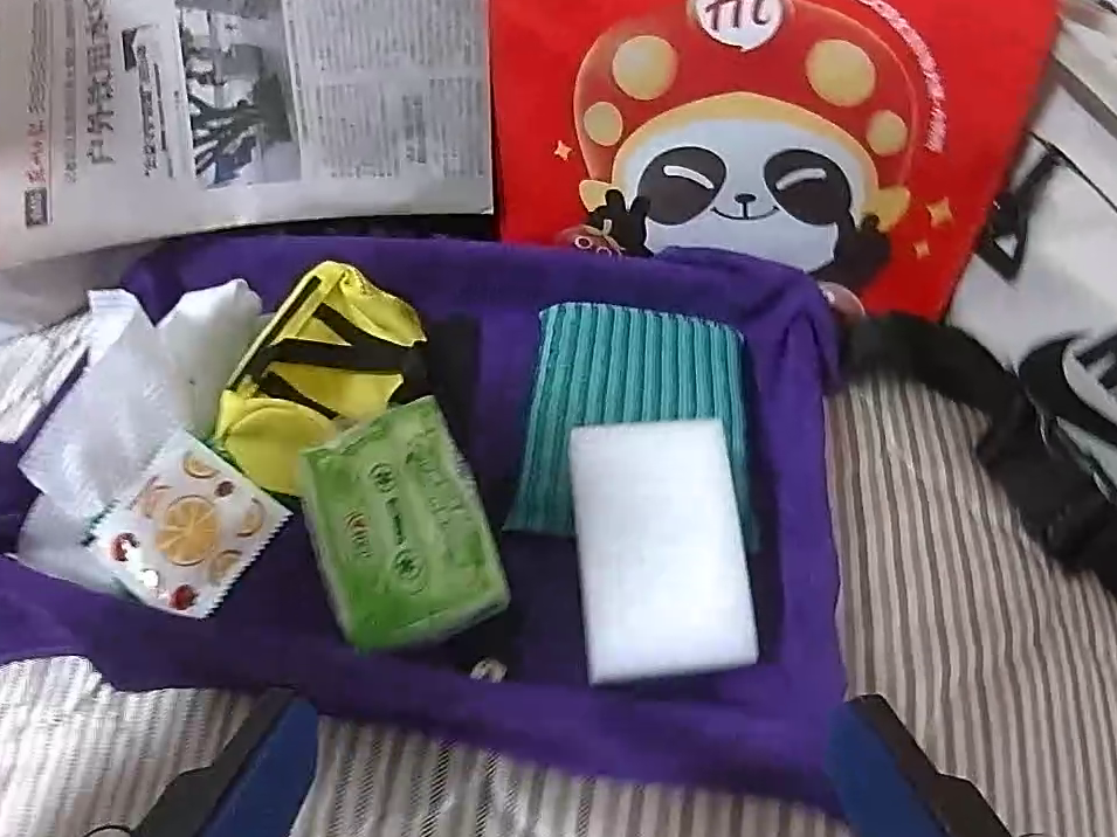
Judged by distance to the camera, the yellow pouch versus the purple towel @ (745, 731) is farther.
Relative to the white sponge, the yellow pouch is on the left in the image.
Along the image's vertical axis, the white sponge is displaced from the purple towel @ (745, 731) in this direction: up.
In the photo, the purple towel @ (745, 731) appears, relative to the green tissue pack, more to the right.
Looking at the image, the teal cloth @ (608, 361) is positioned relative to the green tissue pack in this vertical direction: up.
